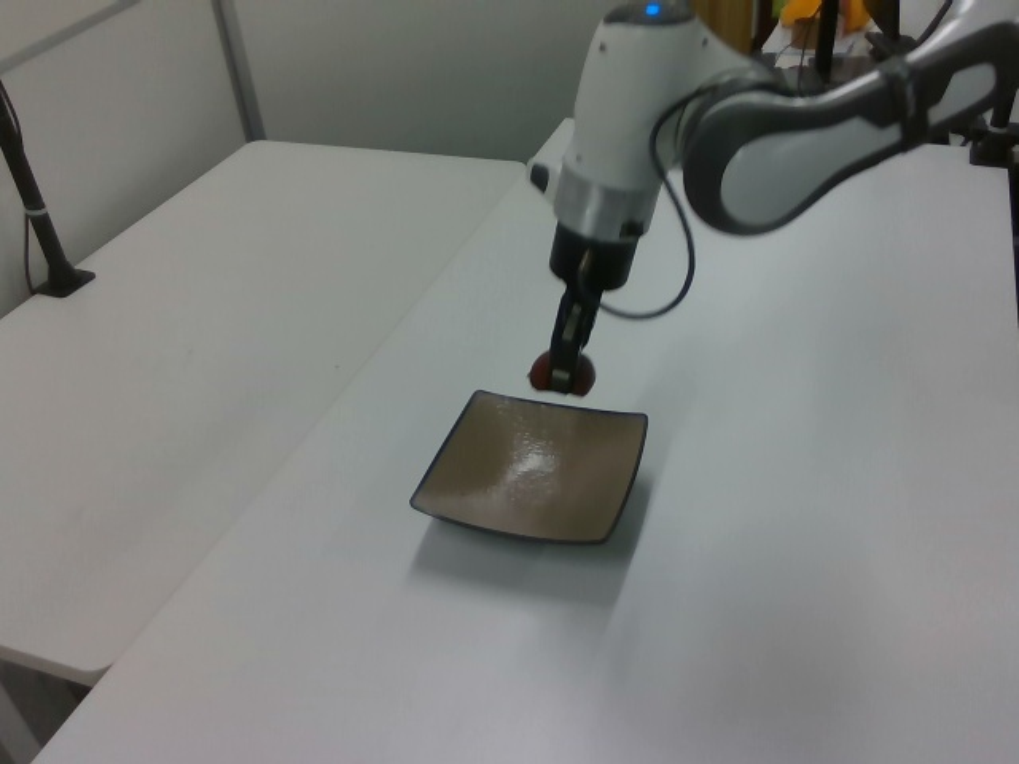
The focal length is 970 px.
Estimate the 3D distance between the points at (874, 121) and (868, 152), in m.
0.023
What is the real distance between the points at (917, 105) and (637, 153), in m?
0.209
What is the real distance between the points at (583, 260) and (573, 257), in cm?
0.9
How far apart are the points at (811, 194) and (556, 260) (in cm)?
23.4
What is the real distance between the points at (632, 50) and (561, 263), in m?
0.197
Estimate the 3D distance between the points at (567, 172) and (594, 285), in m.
0.103
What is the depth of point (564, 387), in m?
0.937
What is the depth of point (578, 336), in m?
0.856
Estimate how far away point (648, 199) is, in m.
0.815
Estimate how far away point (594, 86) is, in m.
0.765
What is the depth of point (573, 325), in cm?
86.1
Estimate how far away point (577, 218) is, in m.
0.822
